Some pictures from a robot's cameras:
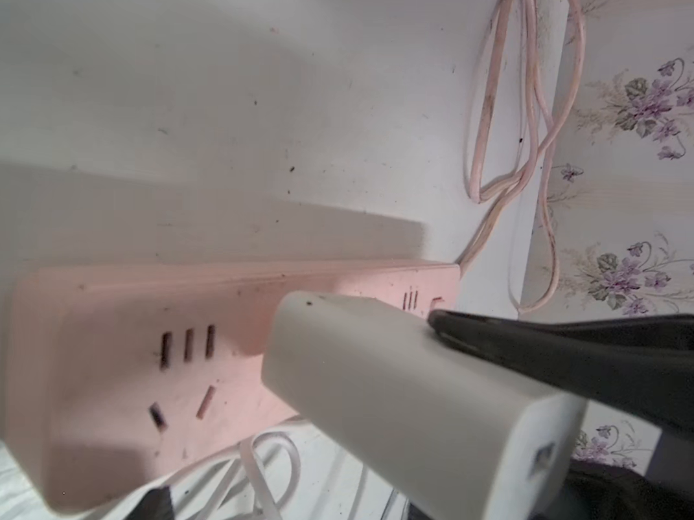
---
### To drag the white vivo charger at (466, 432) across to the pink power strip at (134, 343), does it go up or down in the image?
Up

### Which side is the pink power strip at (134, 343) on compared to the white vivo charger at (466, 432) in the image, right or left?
Left

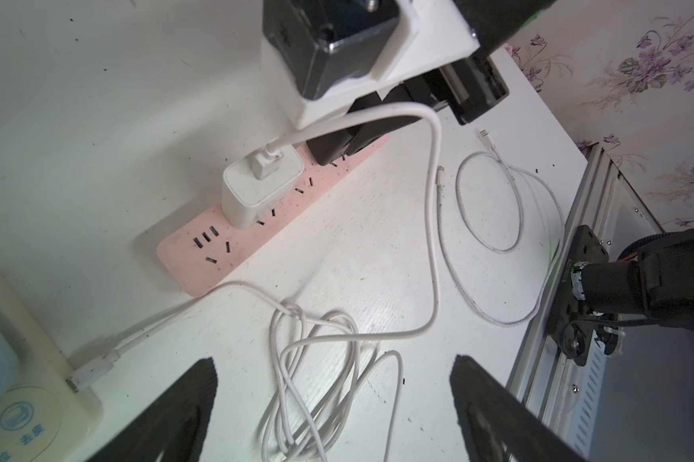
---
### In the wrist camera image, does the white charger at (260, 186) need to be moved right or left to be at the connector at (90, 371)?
Left

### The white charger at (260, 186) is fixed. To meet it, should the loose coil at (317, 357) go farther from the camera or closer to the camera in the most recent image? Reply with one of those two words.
Closer

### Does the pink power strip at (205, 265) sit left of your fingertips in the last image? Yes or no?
Yes

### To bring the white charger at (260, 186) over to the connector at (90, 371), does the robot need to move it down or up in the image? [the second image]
Down

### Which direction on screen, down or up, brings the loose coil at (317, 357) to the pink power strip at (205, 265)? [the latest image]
Up

